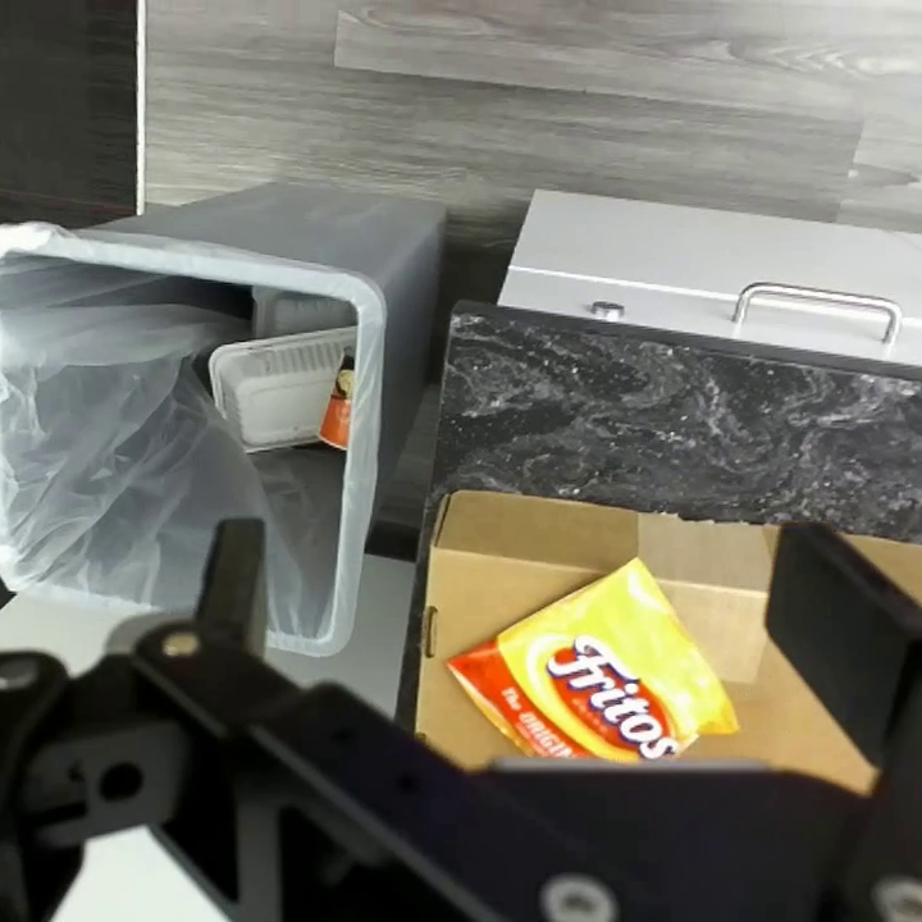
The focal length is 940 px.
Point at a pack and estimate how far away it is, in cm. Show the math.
Position in the image: (610, 658)
Endpoints: (512, 739), (692, 641)
Span in the image = sqrt((692 - 512)^2 + (739 - 641)^2) = 205 px
Real span: about 12.4 cm
Depth = focal length * real span / span in the image = 940 * 12.4 / 205 = 56.9 cm
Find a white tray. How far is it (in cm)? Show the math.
Position in the image: (283, 391)
Endpoints: (280, 337), (296, 445)
Span in the image = sqrt((296 - 280)^2 + (445 - 337)^2) = 109 px
Real span: about 14.3 cm
Depth = focal length * real span / span in the image = 940 * 14.3 / 109 = 123.3 cm
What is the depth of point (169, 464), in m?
1.063
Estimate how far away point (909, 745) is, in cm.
9.1
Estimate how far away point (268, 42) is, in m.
1.444
